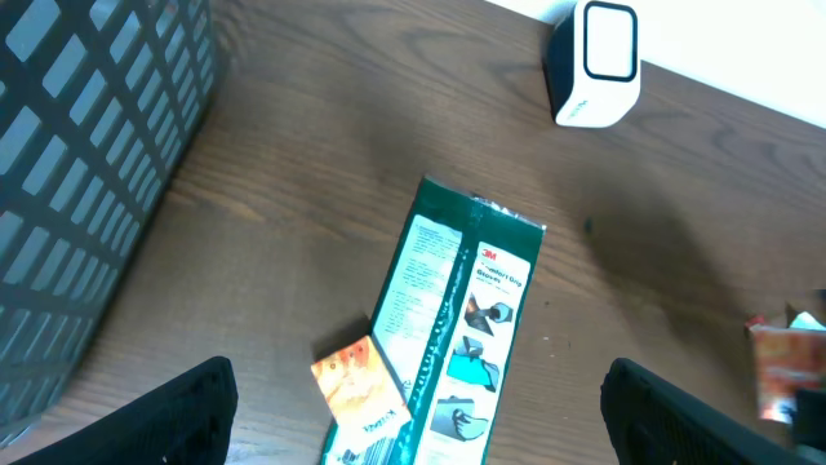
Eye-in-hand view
L/R offset to the packet at (454, 291) from the tips? I need it in cm. Answer: Right: 3.6 centimeters.
How far must I push the gripper forward so the fingertips line up with the packet at (454, 291)? I need it in cm. Answer: Around 26.6 centimeters.
